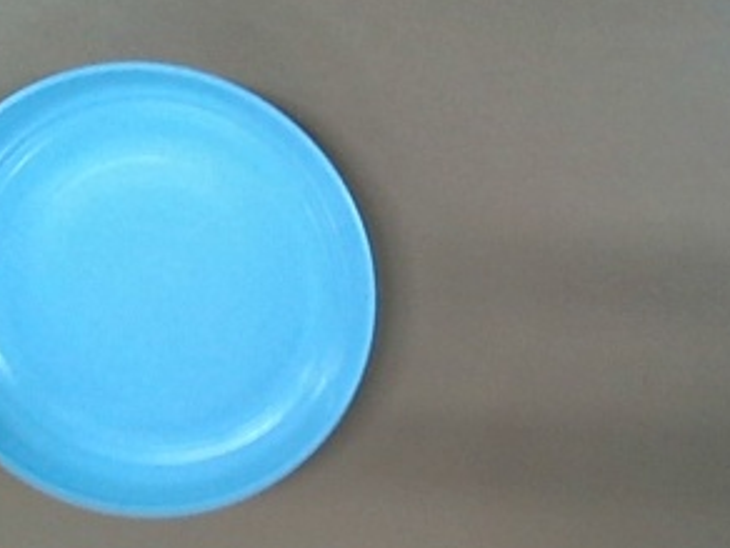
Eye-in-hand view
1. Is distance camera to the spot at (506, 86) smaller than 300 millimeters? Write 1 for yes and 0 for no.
0
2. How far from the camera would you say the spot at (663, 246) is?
440 millimeters
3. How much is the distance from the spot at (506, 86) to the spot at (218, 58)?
125 millimeters
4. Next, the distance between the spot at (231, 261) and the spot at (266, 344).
40 millimeters
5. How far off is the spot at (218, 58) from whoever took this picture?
418 millimeters
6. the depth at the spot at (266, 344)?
435 millimeters
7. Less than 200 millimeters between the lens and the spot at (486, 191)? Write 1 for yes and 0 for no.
0
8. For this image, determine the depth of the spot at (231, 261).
429 millimeters
